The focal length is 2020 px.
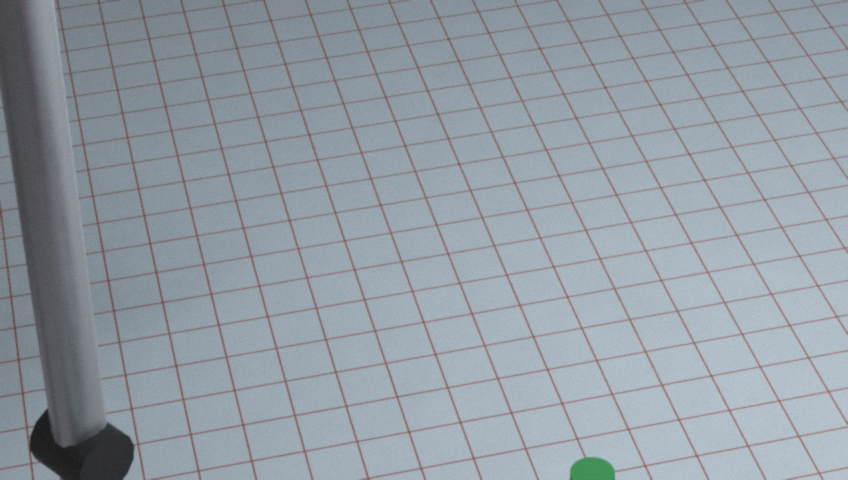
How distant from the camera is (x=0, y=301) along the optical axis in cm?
178.4

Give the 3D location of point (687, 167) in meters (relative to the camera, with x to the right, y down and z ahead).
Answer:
(0.250, -0.069, 1.912)

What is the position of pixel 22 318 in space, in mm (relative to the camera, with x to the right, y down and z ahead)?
(-351, 69, 1765)

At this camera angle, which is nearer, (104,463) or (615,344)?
(104,463)

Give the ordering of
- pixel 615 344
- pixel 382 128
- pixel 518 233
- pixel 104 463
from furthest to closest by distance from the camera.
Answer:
pixel 382 128 > pixel 518 233 > pixel 615 344 > pixel 104 463

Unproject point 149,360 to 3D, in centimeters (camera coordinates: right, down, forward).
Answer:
(-23.4, 10.3, 171.7)

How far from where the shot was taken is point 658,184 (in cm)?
189.2

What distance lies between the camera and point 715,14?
212.2 cm

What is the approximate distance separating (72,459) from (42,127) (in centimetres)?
28.4

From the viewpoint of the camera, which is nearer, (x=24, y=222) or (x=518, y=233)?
(x=24, y=222)

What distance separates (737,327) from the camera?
173.0 centimetres

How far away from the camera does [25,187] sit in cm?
133.7

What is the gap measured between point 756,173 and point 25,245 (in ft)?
2.591

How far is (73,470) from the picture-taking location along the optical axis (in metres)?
1.470

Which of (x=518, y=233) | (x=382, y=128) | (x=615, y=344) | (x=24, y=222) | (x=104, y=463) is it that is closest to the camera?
(x=24, y=222)

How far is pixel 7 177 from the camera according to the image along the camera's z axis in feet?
6.328

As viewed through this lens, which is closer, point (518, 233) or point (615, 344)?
point (615, 344)

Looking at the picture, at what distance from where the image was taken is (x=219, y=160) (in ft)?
6.368

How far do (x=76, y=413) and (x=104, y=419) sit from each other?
0.102 ft

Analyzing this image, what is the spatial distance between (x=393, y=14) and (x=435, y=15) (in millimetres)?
45

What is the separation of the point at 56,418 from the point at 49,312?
0.101 meters

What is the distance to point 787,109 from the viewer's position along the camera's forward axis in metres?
1.982

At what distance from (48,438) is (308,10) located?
2.579 ft
